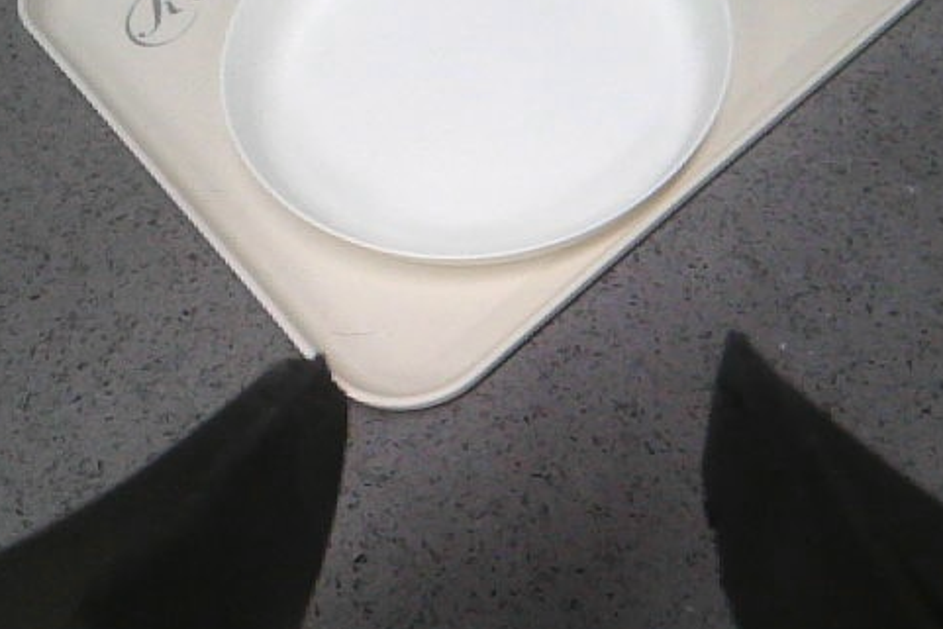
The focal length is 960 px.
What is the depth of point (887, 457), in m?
0.278
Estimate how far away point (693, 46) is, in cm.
35.0
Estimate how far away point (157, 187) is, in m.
0.349
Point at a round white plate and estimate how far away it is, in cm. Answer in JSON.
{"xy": [481, 55], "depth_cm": 36.4}
